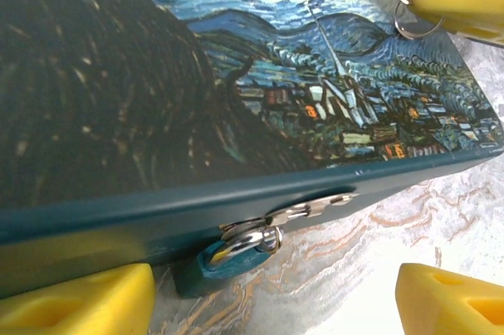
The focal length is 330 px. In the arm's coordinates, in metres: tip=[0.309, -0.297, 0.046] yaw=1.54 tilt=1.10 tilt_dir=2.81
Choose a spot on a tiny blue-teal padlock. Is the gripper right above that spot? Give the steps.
Tiny blue-teal padlock: at (212, 279)
Where the gripper would land: (233, 297)
Offset right in the image ≈ -0.013 m
Offset up in the image ≈ 0.002 m
Image right, in the arm's axes = (cos(yaw), sin(yaw)) = (cos(1.54), sin(1.54)) = (0.031, 1.000)
Image up, in the arm's axes = (-sin(yaw), cos(yaw)) = (-1.000, 0.031)
Move = offset right × image right + offset up × image up = -0.013 × (0.031, 1.000) + 0.002 × (-1.000, 0.031) = (-0.002, -0.013) m
New position = tip + move = (0.309, -0.297) + (-0.002, -0.013) = (0.307, -0.310) m
Distance to move = √((-0.002)² + (-0.013)²) = 0.013 m
Lined up (within 0.02 m)? 0.013 < 0.02, so yes
